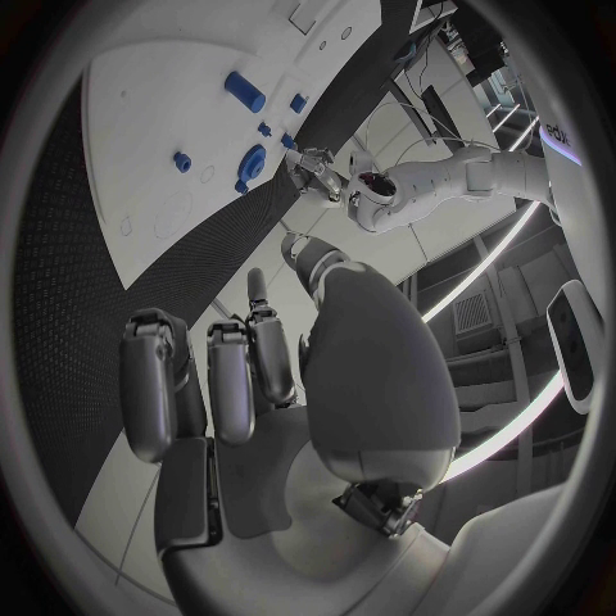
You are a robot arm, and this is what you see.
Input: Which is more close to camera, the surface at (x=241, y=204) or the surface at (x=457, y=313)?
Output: the surface at (x=241, y=204)
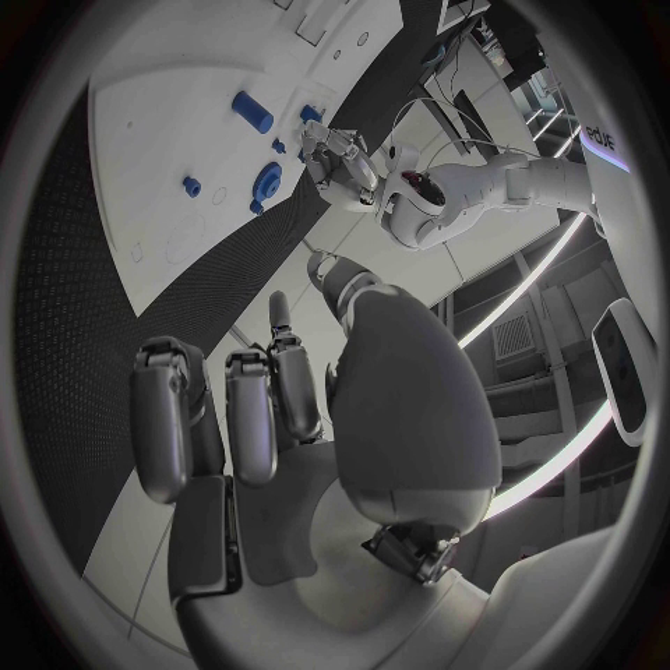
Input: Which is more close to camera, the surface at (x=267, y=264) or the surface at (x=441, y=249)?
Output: the surface at (x=267, y=264)
